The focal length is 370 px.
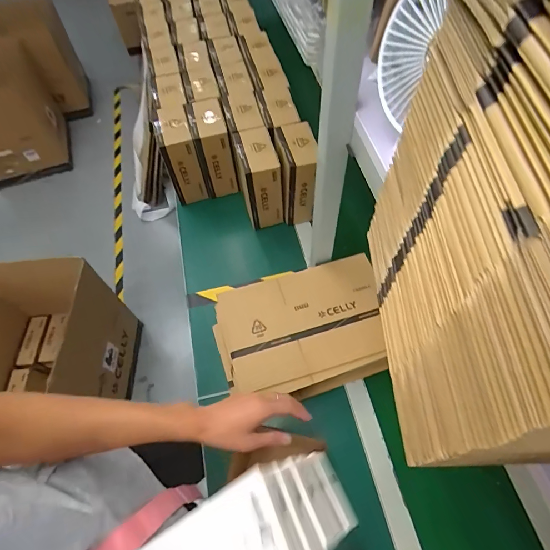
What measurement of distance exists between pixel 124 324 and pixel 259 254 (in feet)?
2.17

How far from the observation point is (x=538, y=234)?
138 mm

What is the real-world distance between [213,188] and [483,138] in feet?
3.00

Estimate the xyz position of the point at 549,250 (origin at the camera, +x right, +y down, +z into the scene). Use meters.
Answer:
(0.100, -0.009, 0.134)

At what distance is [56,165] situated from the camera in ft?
8.11

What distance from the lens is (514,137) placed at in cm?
15.1

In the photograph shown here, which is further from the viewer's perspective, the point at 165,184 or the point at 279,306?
the point at 165,184

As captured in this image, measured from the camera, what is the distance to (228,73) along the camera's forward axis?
38.67 inches

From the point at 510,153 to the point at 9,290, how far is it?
1.73 meters

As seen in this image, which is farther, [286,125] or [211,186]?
[211,186]

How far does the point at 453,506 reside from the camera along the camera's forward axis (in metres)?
0.64

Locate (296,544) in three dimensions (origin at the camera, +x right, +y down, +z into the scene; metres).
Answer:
(0.017, 0.208, 0.283)

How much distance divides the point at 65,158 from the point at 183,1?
4.924 feet

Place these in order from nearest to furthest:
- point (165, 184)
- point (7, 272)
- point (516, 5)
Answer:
point (516, 5)
point (7, 272)
point (165, 184)

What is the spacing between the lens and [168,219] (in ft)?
7.21

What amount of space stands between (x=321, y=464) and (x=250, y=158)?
67.4cm

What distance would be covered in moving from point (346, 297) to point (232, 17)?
0.99 metres

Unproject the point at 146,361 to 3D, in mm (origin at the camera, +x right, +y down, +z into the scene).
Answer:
(-561, 377, 1596)

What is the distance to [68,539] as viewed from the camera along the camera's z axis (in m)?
0.33

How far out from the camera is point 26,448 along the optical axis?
0.39 metres

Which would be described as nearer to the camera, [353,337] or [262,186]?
[353,337]

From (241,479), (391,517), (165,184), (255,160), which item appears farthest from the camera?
(165,184)

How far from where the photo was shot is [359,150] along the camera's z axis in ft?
1.71
